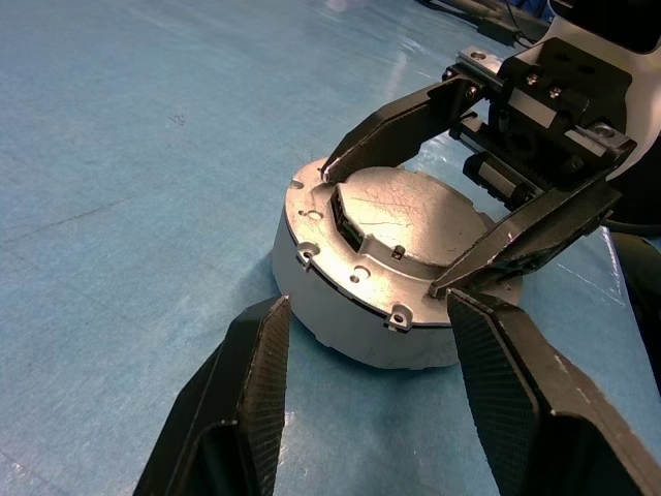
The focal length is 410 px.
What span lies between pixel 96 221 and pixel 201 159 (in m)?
0.068

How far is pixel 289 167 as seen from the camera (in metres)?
0.233

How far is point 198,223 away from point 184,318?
0.165 feet

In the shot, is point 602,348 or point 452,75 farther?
point 602,348

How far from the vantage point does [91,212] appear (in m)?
0.162

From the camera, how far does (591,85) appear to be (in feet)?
0.463

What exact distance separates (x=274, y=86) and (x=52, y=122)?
0.159 metres

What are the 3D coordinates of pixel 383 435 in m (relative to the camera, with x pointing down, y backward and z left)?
(0.060, -0.133, -0.017)

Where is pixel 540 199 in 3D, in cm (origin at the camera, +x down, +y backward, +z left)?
(-1.7, -13.2, -6.8)

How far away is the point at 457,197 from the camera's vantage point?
162mm

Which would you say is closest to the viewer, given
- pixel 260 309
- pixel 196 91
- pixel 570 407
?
pixel 570 407

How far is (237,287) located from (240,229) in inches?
1.33

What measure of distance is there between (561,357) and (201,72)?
29.4 centimetres

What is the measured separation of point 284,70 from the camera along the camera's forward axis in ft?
1.109

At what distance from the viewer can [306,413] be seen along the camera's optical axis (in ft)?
0.425

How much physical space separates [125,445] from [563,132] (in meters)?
0.167

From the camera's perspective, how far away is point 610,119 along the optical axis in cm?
14.2

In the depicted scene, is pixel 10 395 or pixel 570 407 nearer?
pixel 570 407

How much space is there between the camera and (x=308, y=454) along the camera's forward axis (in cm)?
12.1

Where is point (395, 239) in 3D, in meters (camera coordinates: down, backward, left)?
(-0.004, -0.135, -0.021)

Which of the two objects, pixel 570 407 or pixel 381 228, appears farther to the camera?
pixel 381 228

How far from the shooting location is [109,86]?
0.238 meters

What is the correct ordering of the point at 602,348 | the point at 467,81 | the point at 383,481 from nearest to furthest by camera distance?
the point at 383,481
the point at 467,81
the point at 602,348
